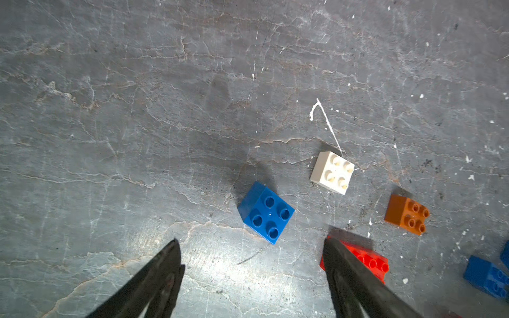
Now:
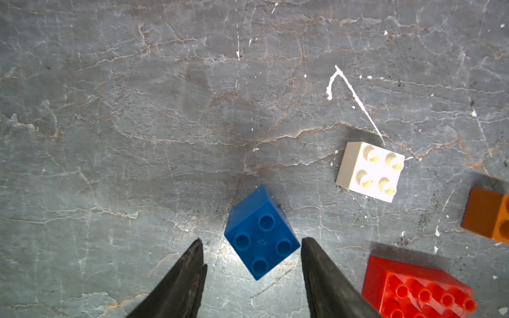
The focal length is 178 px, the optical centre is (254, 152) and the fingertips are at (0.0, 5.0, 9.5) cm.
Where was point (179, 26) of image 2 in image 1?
[212, 46]
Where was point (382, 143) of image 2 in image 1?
[341, 156]
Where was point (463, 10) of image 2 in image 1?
[392, 81]
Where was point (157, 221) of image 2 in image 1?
[170, 193]
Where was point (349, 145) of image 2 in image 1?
[321, 153]
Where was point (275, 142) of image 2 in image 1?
[271, 144]
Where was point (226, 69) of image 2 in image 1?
[243, 84]
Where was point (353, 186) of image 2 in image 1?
[322, 180]
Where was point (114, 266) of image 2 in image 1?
[124, 228]
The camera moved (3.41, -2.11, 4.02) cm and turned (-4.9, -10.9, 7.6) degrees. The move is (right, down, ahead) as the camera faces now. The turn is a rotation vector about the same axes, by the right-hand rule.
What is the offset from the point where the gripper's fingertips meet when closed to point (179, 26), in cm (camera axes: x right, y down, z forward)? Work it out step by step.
Same point in image 1: (212, 46)
Lens distortion: small
Corrected for the turn = (212, 46) rotated by (4.9, 10.9, -7.6) degrees = (230, 33)
Parallax in x = 230 - 179 = 51 px
Pixels from centre = 230 - 254 = -24 px
Depth = (focal length * move right - pixels from centre * move ahead) / parallax = (178 * 3.41 - (-24) * 4.02) / 51 = (606.98 - (-96.48)) / 51 = 703.46 / 51 = 13.8 cm
Right of the camera ≈ -5.8 cm
Down from the camera ≈ -9.1 cm
From the fingertips = (right, down, depth) - fingertips = (-5.8, -9.1, 13.8) - (0.0, 5.0, 9.5) = (-5.8, -14.1, 4.3) cm
Between the fingers? no
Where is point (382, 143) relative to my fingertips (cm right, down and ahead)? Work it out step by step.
Same point in image 1: (341, 156)
Lens distortion: small
Corrected for the turn = (341, 156) rotated by (4.9, 10.9, -7.6) degrees = (387, 125)
Parallax in y = 125 - 143 = -18 px
Pixels from centre = 125 - 152 = -27 px
Depth = (focal length * move down - pixels from centre * move ahead) / parallax = (178 * (-2.11) - (-27) * 4.02) / (-18) = (-375.58 - (-108.54)) / (-18) = -267.04 / (-18) = 14.8 cm
Right of the camera = (x - centre x) * depth / focal length = (382 - 254) * 14.8 / 178 = 10.6 cm
Down from the camera = (y - centre y) * depth / focal length = (143 - 152) * 14.8 / 178 = -0.7 cm
From the fingertips = (right, down, depth) - fingertips = (10.6, -0.7, 14.8) - (0.0, 5.0, 9.5) = (10.6, -5.7, 5.3) cm
Between the fingers? no
